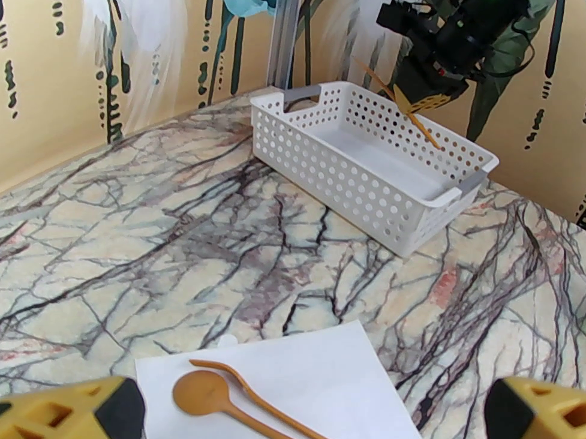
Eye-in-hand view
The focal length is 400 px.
Q1. To reach the white perforated basket near x=351, y=171, which way would the spoon near x=201, y=391 need to slide across the image, right or left?
A1. right

Q2. Does moving the white perforated basket near x=351, y=171 to where the spoon near x=201, y=391 is mean moving it farther from the camera or closer to the camera?
A2. closer

Q3. Picture-wise, does getting the spoon near x=201, y=391 to the white perforated basket near x=351, y=171 require moving it down or up?
A3. up

